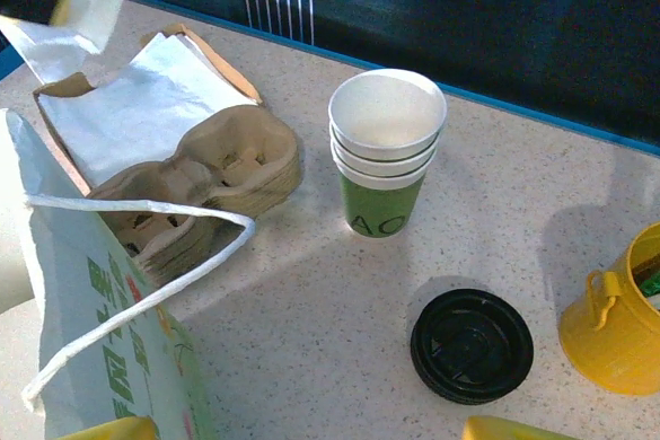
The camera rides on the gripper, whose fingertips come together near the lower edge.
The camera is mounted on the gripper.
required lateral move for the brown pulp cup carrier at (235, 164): Left.
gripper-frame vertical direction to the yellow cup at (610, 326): Down.
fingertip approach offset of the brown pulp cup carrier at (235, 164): 396 mm.
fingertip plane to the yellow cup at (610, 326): 193 mm.
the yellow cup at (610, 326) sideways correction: 216 mm right.
